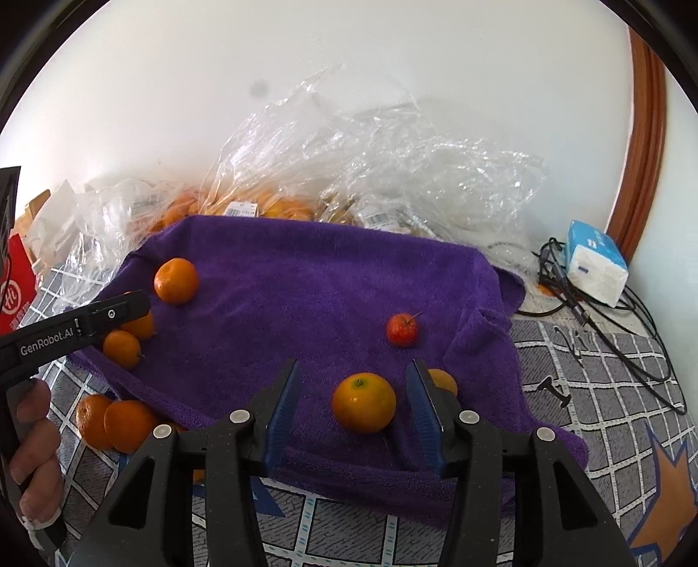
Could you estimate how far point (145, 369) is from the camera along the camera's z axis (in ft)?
0.490

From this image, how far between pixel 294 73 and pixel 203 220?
0.239 m

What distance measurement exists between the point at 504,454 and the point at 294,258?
0.239 metres

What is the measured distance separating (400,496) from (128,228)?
0.376 metres

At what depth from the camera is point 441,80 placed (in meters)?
0.258

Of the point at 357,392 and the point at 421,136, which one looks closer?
the point at 357,392

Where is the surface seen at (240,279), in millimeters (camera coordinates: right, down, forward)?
(-105, -17, 233)

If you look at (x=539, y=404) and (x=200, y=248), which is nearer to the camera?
(x=539, y=404)

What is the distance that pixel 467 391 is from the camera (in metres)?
0.147

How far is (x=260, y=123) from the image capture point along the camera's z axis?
0.272 m

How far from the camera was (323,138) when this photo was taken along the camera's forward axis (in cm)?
29.7

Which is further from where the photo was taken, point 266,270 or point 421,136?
point 421,136

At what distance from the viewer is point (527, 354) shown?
177mm

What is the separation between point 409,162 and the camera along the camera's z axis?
0.284 meters

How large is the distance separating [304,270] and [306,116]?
0.629ft

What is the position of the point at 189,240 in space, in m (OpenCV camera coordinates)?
(-0.188, -0.064, 0.259)

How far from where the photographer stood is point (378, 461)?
123mm

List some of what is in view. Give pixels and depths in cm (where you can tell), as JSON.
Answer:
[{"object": "red box", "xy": [15, 279]}, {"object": "tissue pack", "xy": [596, 269]}, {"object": "purple towel", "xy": [306, 284], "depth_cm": 23.2}, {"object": "orange", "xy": [363, 401], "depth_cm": 12.1}, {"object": "small red fruit", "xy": [402, 329], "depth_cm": 17.5}]
